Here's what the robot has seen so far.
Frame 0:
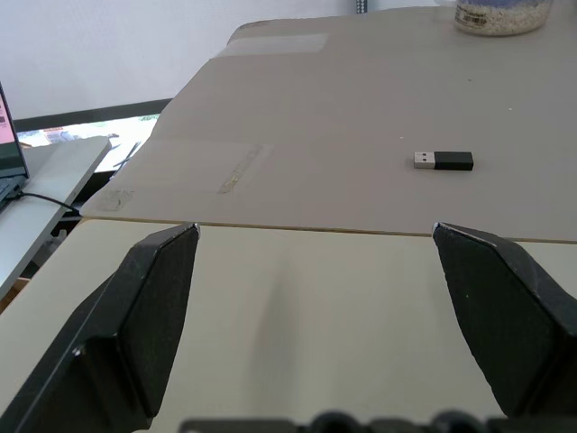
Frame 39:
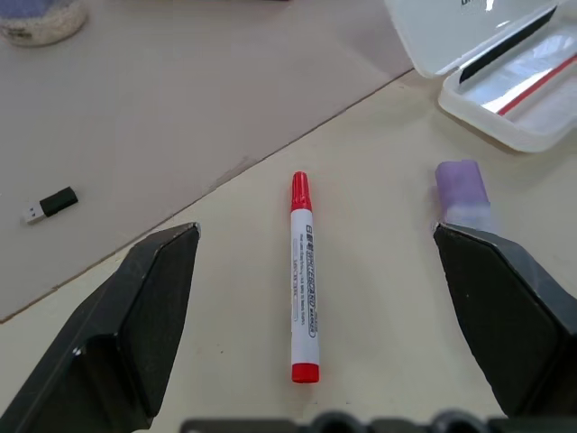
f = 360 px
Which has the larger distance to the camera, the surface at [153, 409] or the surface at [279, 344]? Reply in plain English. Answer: Of the surface at [153, 409] and the surface at [279, 344], the more remote from the camera is the surface at [279, 344].
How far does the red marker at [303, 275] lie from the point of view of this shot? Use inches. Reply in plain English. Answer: Measured from the camera, the red marker at [303, 275] is 7.8 inches away.
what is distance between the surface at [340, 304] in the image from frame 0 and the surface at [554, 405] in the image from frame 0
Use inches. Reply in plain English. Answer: The distance of the surface at [340, 304] in the image from frame 0 from the surface at [554, 405] in the image from frame 0 is about 3.9 inches.
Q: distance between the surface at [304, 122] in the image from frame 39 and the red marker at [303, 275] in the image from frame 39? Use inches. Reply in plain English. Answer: The surface at [304, 122] in the image from frame 39 and the red marker at [303, 275] in the image from frame 39 are 5.3 inches apart.
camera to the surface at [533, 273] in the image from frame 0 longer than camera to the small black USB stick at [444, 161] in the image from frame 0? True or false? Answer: False
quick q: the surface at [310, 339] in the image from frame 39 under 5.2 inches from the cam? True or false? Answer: False
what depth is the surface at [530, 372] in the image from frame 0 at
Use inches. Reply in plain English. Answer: The surface at [530, 372] in the image from frame 0 lies at roughly 2.6 inches from the camera.
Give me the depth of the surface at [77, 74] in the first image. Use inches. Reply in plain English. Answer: The surface at [77, 74] in the first image is at a depth of 32.0 inches.
